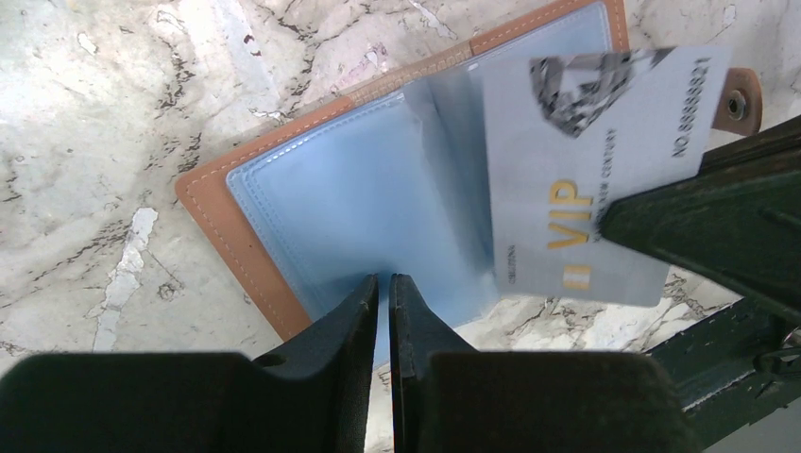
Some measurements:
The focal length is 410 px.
Input: Relative to the gripper, is the silver-grey VIP credit card located at x=585, y=170 on the left?
Output: Nope.
Input: What is the depth value of the brown card holder located at x=349, y=189? Give it in mm.
Output: 134 millimetres.
Input: what sideways move puts the gripper in line with the brown card holder located at x=349, y=189? Give it in mm.
Output: 10 millimetres to the left.
Input: What's the depth to the silver-grey VIP credit card located at x=585, y=170? Give it in mm.
Output: 114 millimetres.
